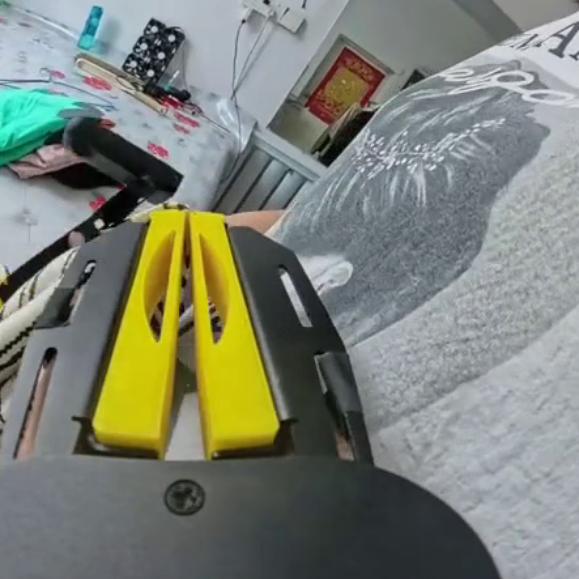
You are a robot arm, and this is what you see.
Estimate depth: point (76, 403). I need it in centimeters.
The depth is 6.2 centimeters.

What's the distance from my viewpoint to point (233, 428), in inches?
2.7 inches from the camera.

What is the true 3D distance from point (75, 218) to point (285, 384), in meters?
Somewhere around 0.649 meters.

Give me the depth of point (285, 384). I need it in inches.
3.1 inches from the camera.

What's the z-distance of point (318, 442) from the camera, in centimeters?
About 7.0 centimeters.

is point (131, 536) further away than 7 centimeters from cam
no

